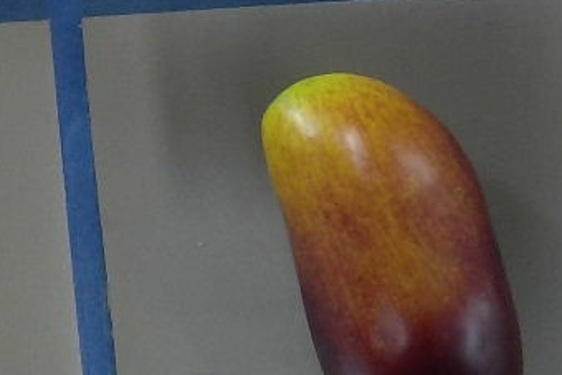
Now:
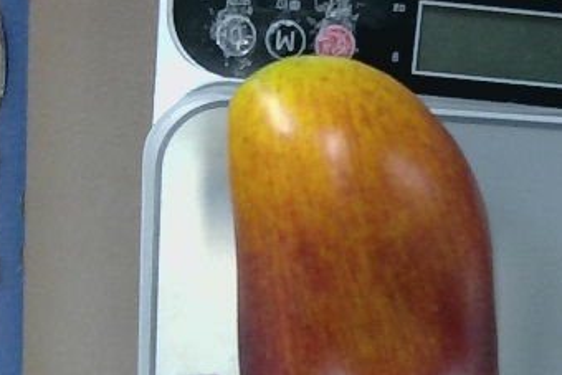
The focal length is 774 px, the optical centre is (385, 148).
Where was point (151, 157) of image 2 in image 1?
out of view
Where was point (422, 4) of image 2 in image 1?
out of view
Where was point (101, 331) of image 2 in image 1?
out of view
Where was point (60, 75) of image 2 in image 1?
out of view
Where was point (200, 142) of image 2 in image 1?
out of view
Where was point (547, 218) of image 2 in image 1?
out of view
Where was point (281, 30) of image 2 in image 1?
out of view
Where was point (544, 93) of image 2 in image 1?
out of view
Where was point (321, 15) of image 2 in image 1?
out of view
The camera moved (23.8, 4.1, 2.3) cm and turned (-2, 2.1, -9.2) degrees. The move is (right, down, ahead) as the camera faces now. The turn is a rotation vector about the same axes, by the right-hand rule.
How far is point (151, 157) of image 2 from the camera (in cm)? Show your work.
Match in image 1: out of view, so can't triangulate
Estimated depth ~ 22.0 cm
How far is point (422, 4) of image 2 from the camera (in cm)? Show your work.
Match in image 1: out of view, so can't triangulate
Estimated depth ~ 22.6 cm
